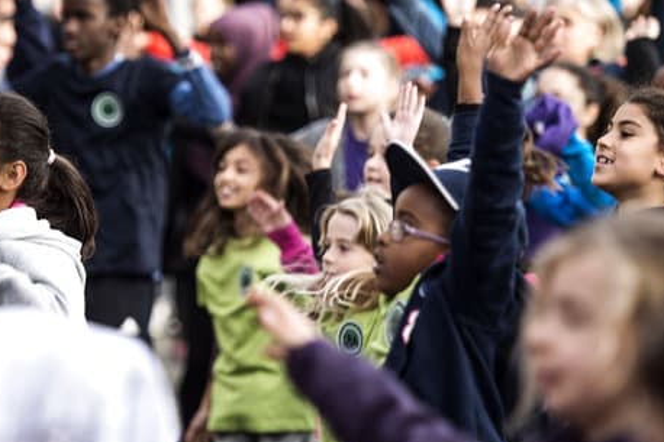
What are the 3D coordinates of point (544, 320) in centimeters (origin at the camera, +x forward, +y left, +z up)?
(622, -34, -16)

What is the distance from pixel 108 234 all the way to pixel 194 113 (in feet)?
2.27

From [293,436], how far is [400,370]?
4.91 m

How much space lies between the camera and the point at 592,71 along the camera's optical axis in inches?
648

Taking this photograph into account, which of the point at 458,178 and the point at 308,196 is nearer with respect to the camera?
the point at 458,178

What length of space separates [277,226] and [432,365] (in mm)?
5173

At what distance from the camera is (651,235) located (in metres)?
6.26

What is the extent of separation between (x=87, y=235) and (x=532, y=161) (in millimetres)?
2897

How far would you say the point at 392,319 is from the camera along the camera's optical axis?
11.4 m

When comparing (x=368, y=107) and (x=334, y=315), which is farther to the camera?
(x=368, y=107)

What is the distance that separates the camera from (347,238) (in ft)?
40.7

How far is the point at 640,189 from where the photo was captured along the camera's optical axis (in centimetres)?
1172

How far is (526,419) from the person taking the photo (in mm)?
11715

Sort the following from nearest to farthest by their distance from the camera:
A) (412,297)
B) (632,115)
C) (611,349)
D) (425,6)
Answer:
1. (611,349)
2. (412,297)
3. (632,115)
4. (425,6)

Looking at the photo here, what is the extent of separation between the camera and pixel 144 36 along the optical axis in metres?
24.5

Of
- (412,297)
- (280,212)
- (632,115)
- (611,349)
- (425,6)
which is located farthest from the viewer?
(425,6)

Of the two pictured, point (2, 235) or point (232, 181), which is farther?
point (232, 181)

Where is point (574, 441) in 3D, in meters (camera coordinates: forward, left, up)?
(6.29, -0.39, -0.35)

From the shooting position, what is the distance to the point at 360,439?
671 cm

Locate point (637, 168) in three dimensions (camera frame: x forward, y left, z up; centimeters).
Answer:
(1175, -92, 16)

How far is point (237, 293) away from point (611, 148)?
3716 millimetres

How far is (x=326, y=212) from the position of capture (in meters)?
13.0

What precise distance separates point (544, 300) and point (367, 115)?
37.1ft
